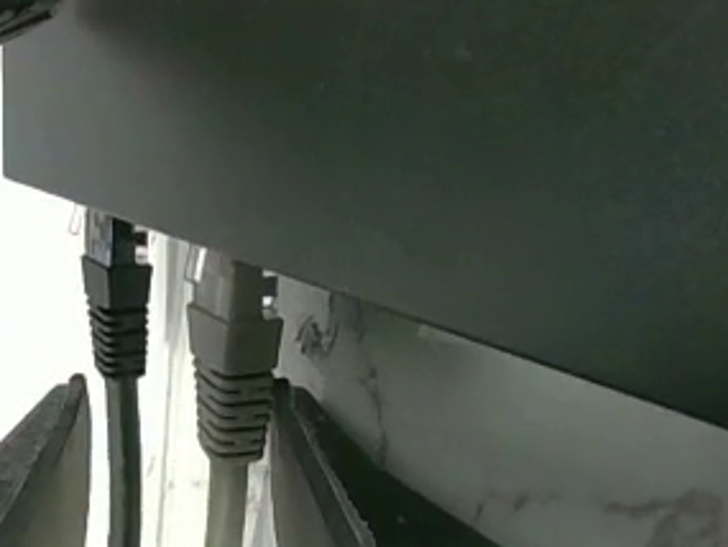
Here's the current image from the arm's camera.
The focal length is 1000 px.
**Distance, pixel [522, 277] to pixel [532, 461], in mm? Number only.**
41

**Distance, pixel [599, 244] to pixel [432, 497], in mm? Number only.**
63

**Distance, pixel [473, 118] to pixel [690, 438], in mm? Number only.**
39

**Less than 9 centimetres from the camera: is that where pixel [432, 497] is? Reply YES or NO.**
NO

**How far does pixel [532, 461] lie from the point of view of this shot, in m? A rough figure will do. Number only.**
0.12

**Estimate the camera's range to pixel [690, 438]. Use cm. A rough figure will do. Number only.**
10

